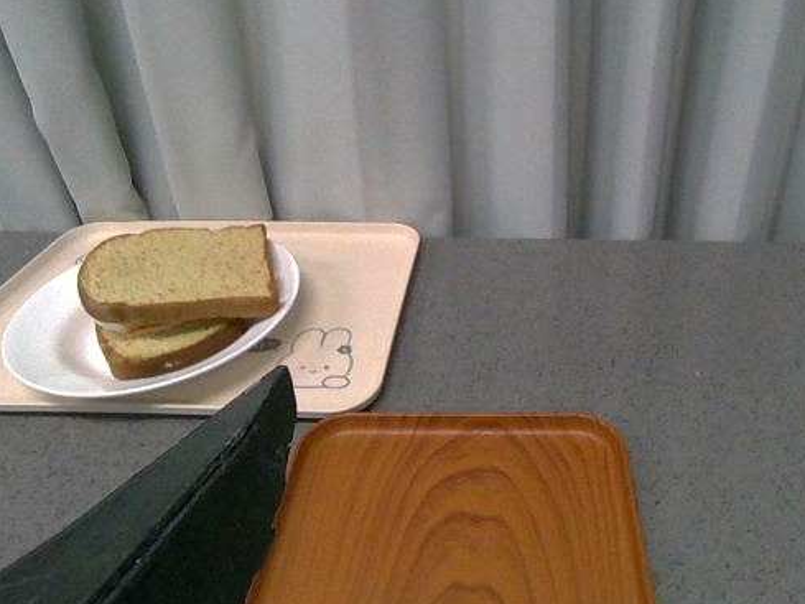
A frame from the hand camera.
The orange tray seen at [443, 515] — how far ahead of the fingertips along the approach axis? Approximately 184 millimetres.
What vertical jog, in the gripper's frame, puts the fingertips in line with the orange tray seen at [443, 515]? Down 280 millimetres.
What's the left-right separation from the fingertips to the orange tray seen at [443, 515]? Left 42 millimetres.
